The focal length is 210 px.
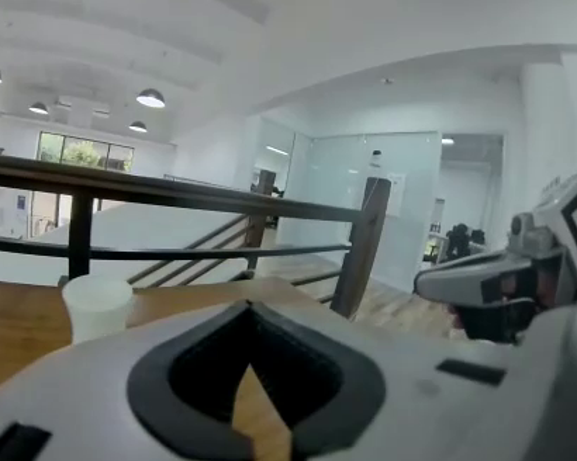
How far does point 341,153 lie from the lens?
3.846 metres

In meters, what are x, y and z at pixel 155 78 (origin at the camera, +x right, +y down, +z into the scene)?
(-2.831, -3.371, 3.323)

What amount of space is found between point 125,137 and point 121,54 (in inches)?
86.17

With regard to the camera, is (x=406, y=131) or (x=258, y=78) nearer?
(x=258, y=78)

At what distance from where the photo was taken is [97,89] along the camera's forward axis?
124.36 inches

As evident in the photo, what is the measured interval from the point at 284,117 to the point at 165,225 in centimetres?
301.4

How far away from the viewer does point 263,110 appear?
2706 mm

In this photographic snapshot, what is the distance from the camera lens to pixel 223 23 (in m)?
2.286

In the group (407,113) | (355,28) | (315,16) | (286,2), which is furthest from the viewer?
(407,113)

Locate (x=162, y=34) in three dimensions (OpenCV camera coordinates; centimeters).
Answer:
(-202.4, -338.3, 227.5)

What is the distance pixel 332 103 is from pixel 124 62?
4.475m

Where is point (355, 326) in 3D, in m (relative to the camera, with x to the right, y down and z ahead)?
(0.028, 0.039, 0.086)

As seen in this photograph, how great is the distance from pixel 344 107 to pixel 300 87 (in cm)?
201.8

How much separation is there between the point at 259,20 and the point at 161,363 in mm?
3967

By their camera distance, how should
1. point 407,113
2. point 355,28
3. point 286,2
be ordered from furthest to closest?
point 407,113, point 286,2, point 355,28

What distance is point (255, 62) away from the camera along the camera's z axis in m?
2.528

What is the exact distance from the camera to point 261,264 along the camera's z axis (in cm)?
314.2

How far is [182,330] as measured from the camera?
0.073 m

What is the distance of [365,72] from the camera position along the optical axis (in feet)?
4.983

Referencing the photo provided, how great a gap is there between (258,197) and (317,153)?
3.800 meters

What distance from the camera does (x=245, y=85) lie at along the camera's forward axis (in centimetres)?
269.6

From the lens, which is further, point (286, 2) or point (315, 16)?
point (286, 2)
